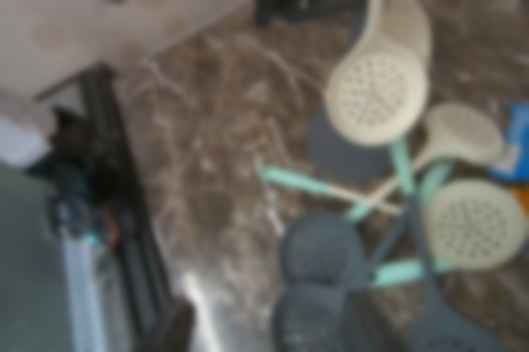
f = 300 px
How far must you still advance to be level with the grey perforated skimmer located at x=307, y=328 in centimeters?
13.8 centimetres

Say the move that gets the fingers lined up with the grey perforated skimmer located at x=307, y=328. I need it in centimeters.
Right by 3.9 centimetres; down by 22.5 centimetres

